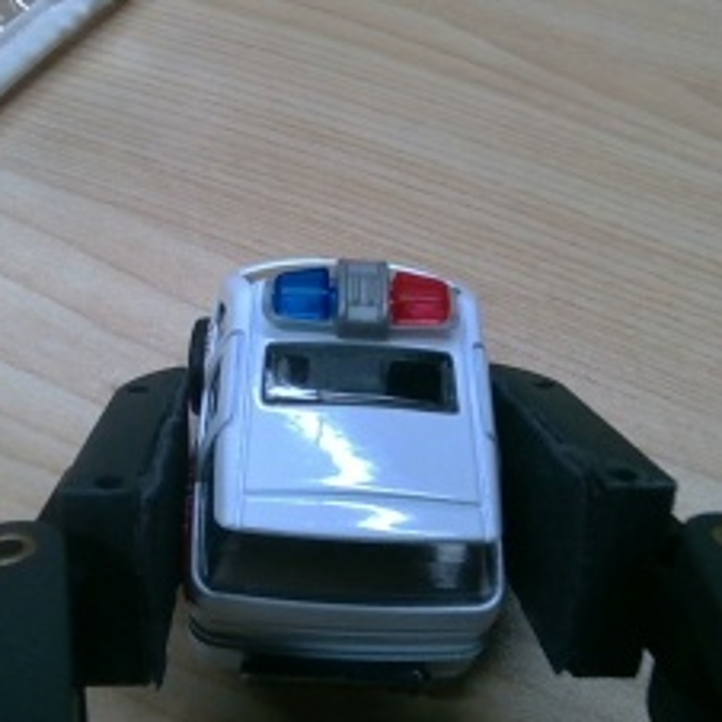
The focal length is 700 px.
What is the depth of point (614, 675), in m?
0.072
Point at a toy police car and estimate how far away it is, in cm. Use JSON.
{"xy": [346, 544], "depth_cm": 7.3}
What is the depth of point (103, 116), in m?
0.161
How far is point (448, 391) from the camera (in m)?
0.081
